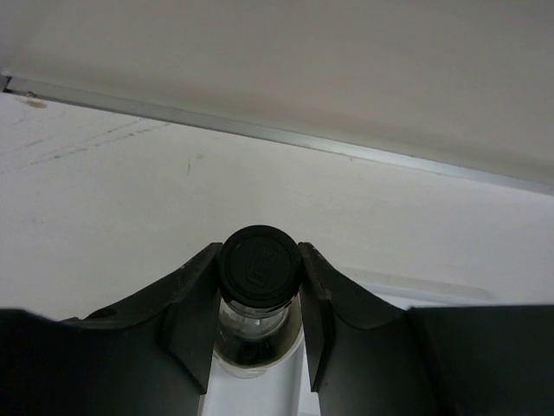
3D distance between the spot at <167, 282> and the spot at <428, 90> - 47.2 cm
point-to-point distance the spot at <279, 51>–the spot at <339, 29> - 8.3 cm
the spot at <353, 263> distance from the spot at <219, 168> - 21.8 cm
